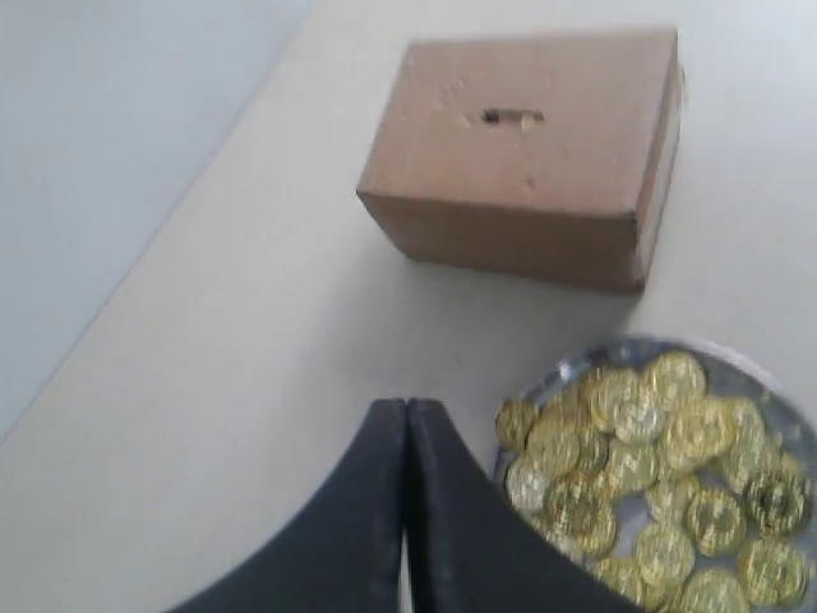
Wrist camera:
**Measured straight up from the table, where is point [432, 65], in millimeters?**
107 millimeters.

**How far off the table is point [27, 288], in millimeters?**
81 millimeters.

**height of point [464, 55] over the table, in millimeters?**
107 millimeters.

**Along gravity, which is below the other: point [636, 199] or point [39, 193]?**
Point [636, 199].

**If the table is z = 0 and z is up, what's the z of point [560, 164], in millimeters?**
106 millimeters.

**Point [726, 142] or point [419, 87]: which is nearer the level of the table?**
Point [726, 142].

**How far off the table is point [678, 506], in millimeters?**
0 millimeters.

